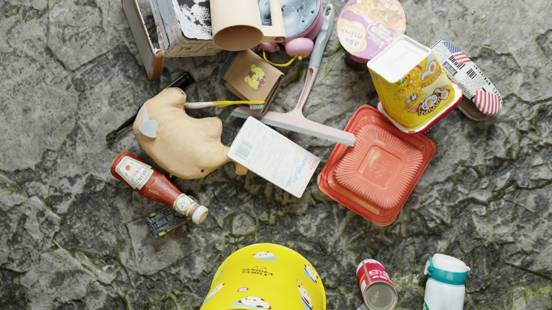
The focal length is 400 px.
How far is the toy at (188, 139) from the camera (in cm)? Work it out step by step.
Opposite edges: (148, 100), (230, 161)
Real size ~ 19.3 cm
Apparent size = sqrt((230 - 148)**2 + (161 - 100)**2) = 102 px
Depth = focal length * real size / apparent size = 400 * 19.3 / 102 = 75.7 cm
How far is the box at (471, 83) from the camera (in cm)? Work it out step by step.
Opposite edges: (434, 42), (491, 115)
Real size ~ 16.2 cm
Apparent size = sqrt((491 - 434)**2 + (115 - 42)**2) = 93 px
Depth = focal length * real size / apparent size = 400 * 16.2 / 93 = 69.7 cm
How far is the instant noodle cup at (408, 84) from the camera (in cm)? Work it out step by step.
Opposite edges: (381, 51), (438, 121)
Real size ~ 14.5 cm
Apparent size = sqrt((438 - 381)**2 + (121 - 51)**2) = 90 px
Depth = focal length * real size / apparent size = 400 * 14.5 / 90 = 64.4 cm
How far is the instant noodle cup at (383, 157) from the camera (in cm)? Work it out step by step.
Opposite edges: (396, 127), (347, 208)
Real size ~ 16.9 cm
Apparent size = sqrt((396 - 347)**2 + (208 - 127)**2) = 95 px
Depth = focal length * real size / apparent size = 400 * 16.9 / 95 = 71.2 cm
